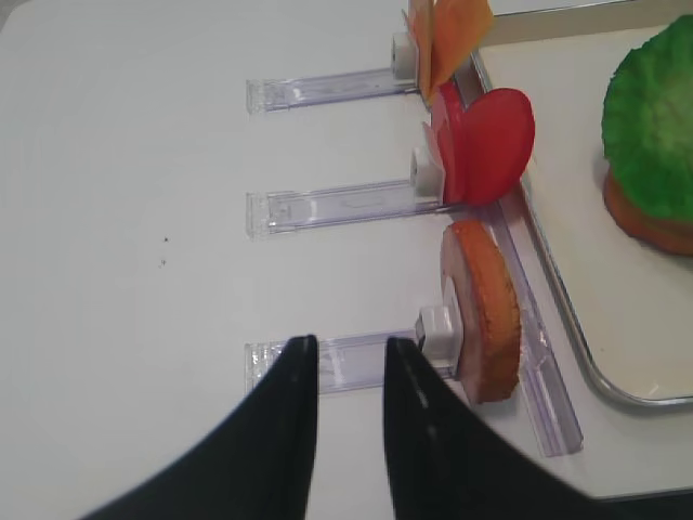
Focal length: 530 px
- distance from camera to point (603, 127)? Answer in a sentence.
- From the lens, point (603, 127) is about 31.0 cm away.
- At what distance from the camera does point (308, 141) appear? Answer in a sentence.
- The photo places point (308, 141) at a depth of 39.2 cm.
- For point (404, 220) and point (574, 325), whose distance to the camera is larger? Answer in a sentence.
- In this photo, of point (404, 220) and point (574, 325), the more distant one is point (404, 220).
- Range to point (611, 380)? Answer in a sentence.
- The camera sees point (611, 380) at a depth of 27.0 cm.
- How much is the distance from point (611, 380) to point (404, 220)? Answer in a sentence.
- The Euclidean distance from point (611, 380) to point (404, 220) measures 14.7 cm.
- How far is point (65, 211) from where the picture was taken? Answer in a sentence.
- In camera coordinates, point (65, 211) has a depth of 38.0 cm.
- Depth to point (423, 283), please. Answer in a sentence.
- The range from the camera to point (423, 283) is 31.8 cm.
